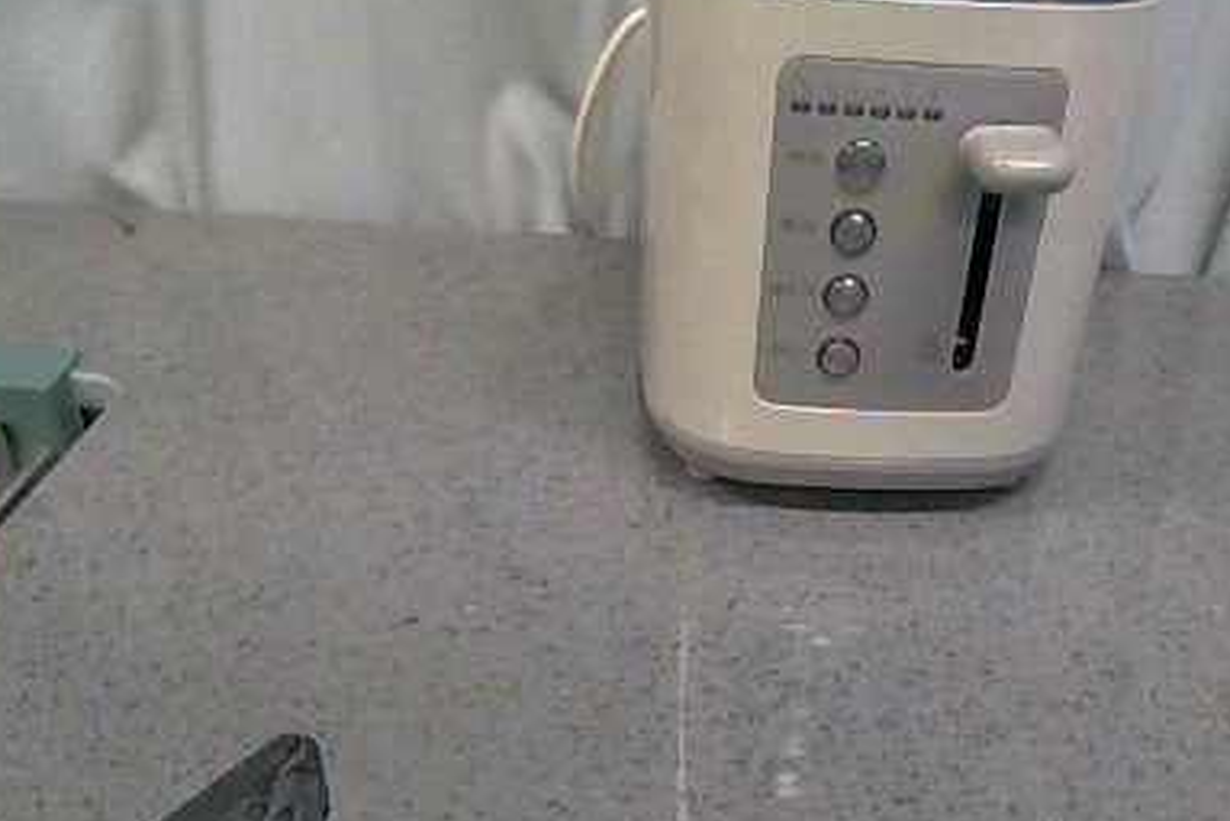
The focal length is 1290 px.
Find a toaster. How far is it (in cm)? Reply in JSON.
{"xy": [903, 43], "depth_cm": 37.2}
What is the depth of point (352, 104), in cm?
65.7
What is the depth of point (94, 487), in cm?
45.6
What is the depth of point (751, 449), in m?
0.444
